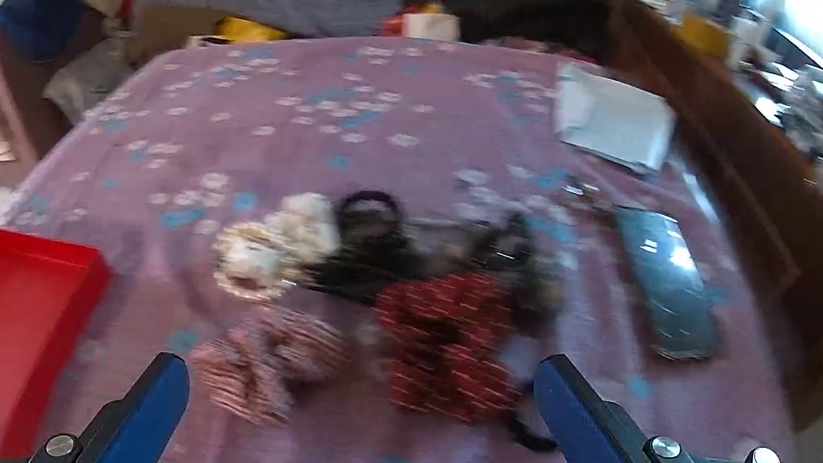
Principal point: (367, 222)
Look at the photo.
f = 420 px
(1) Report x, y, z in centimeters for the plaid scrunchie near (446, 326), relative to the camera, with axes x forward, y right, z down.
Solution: [23.7, 4.9, 5.3]
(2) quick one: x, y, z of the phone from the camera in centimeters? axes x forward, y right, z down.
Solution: [28.9, 26.0, 3.4]
